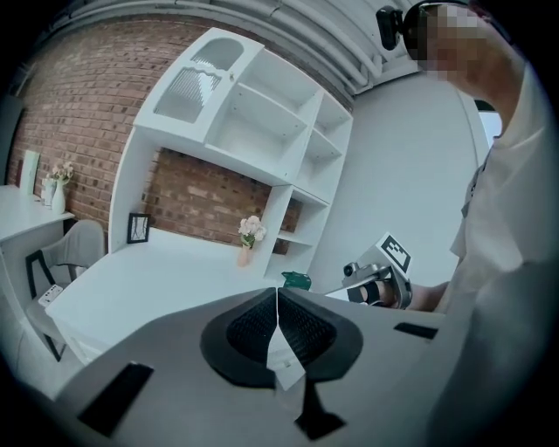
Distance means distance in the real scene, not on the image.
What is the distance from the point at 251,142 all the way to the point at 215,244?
2.061ft

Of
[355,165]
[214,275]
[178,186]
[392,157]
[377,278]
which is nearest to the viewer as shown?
[377,278]

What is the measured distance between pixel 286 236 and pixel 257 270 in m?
0.247

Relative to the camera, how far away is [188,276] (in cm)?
46.4

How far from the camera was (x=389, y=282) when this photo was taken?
130mm

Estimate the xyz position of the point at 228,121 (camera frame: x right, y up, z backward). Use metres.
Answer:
(-0.278, 0.572, -0.603)

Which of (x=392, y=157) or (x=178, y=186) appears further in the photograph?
(x=392, y=157)

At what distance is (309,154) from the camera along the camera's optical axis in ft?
2.784

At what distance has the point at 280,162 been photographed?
2.391ft

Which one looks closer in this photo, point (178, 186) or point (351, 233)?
point (178, 186)

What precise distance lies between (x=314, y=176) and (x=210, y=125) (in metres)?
0.713

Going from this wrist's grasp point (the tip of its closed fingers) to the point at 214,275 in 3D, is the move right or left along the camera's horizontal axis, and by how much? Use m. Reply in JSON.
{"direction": "left", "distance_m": 0.301}

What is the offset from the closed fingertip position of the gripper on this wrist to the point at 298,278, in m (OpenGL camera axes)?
(0.096, -0.228, -0.538)

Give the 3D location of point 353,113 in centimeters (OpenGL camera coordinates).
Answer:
(80.7, 119.3, -105.2)

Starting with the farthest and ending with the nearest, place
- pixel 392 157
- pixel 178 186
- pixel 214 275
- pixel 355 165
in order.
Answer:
pixel 355 165 → pixel 392 157 → pixel 178 186 → pixel 214 275

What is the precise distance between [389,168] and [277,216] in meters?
0.867

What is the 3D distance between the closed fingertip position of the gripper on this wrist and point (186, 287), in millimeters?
484

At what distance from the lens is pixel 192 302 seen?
34.7 cm

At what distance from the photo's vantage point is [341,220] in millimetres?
1001

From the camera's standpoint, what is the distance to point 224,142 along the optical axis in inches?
24.70

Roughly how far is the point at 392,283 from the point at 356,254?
829 millimetres

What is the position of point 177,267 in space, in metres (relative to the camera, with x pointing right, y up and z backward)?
(-0.442, -0.193, -0.483)

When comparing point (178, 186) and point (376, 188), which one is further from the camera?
point (376, 188)

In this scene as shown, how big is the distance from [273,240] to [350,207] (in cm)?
70.0

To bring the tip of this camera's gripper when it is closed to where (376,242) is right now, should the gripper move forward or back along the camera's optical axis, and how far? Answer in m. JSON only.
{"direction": "forward", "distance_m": 0.053}

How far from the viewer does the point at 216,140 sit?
605mm

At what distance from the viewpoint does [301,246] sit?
0.847 metres
